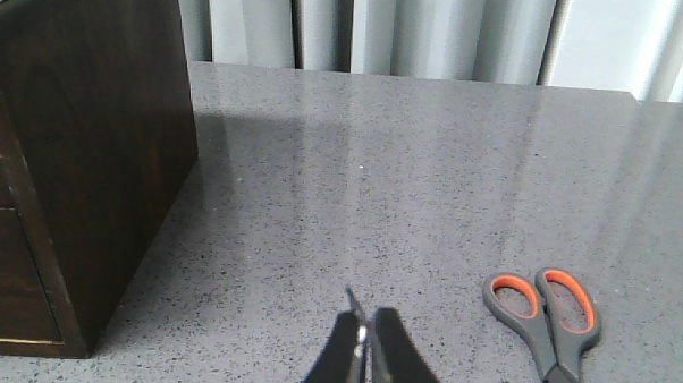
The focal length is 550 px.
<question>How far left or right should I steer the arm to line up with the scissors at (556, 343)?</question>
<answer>right 12.6 centimetres</answer>
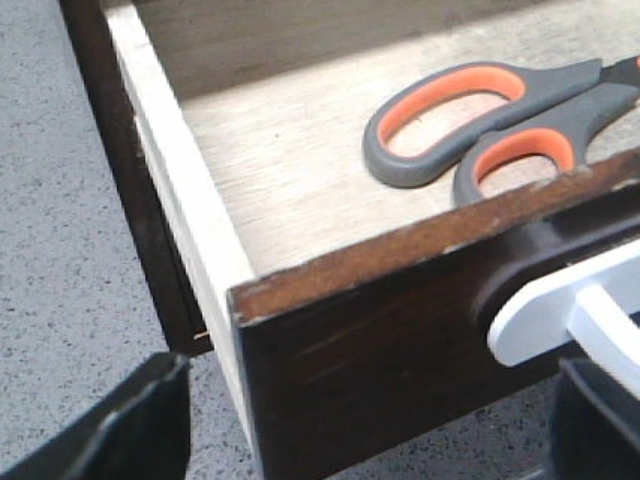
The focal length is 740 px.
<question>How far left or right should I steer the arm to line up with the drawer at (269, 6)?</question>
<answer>left 4.3 centimetres</answer>
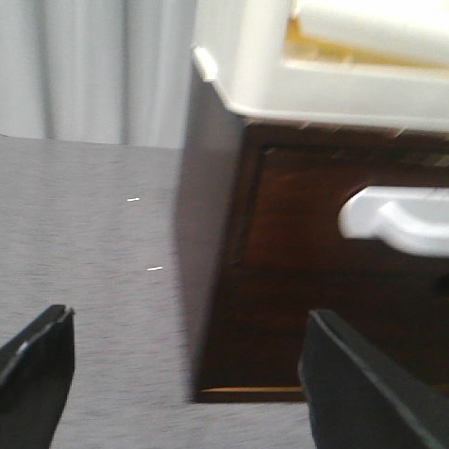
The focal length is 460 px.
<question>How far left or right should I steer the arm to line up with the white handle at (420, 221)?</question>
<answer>right 13.4 centimetres</answer>
